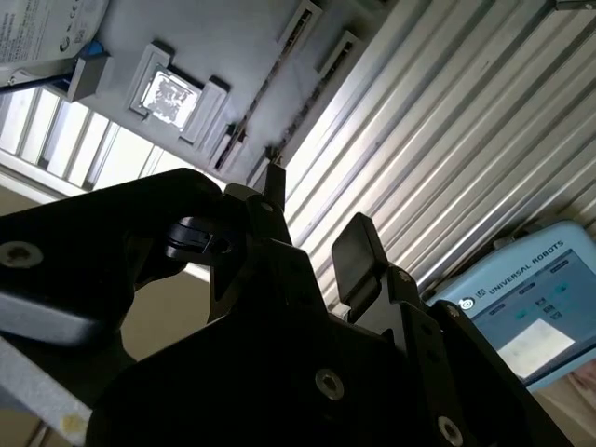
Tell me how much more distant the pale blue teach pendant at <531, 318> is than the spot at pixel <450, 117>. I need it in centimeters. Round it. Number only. 8
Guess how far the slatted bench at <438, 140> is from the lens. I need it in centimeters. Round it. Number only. 32
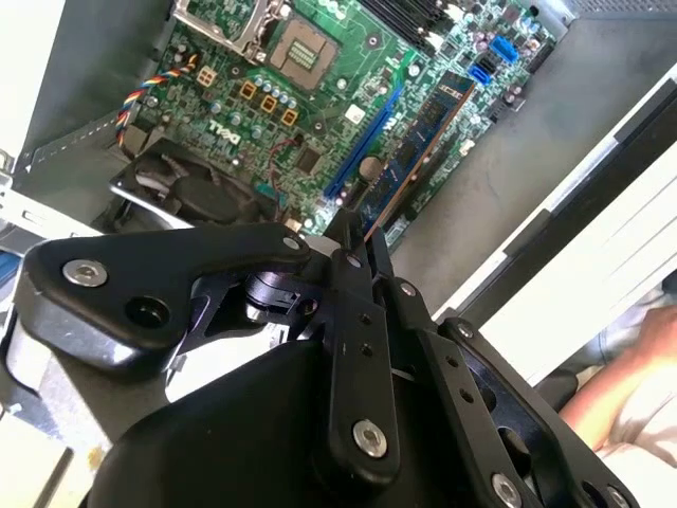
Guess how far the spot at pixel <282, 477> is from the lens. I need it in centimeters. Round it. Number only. 6
